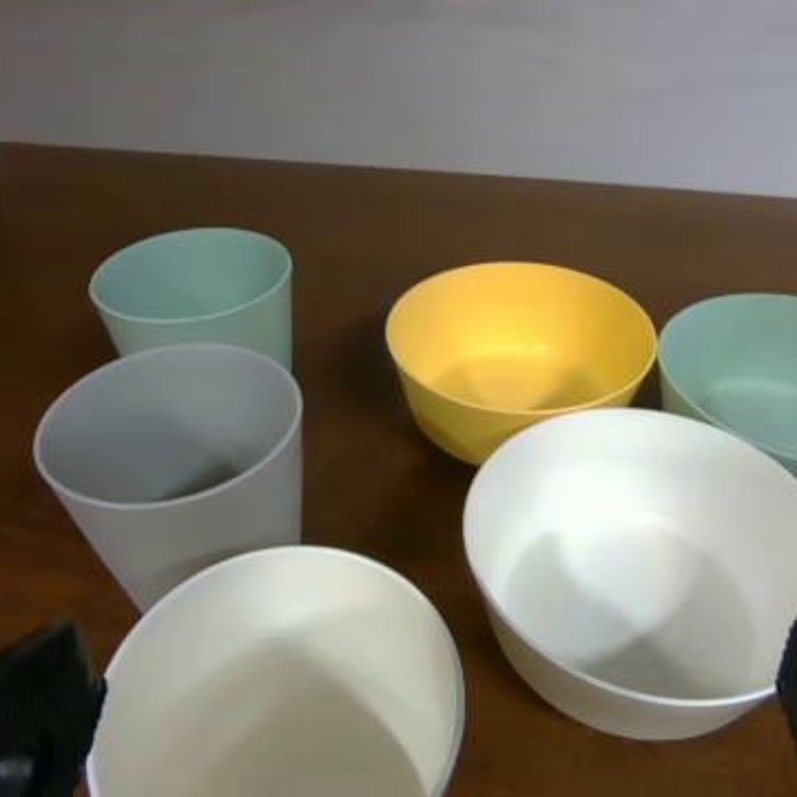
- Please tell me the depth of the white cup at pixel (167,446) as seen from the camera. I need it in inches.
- Around 10.2 in.
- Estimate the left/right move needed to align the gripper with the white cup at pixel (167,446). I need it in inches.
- Left 4.0 in.
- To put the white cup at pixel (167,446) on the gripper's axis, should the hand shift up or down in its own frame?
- Down.
